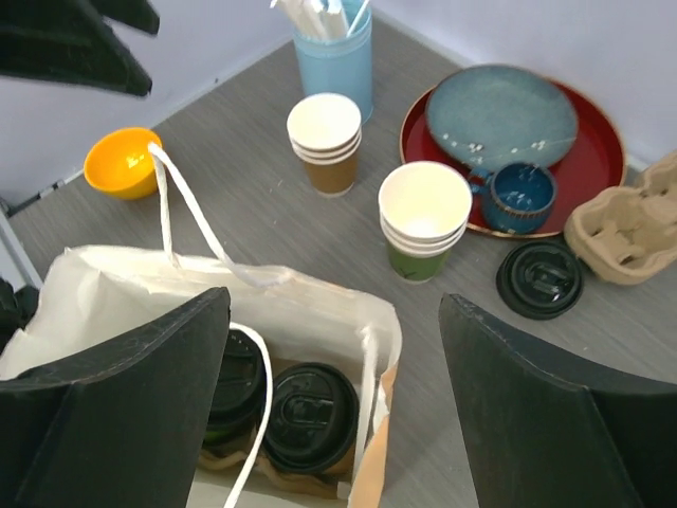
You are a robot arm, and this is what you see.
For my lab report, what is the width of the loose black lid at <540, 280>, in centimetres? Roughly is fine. about 9 cm
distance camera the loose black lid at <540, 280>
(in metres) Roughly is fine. about 0.46 m
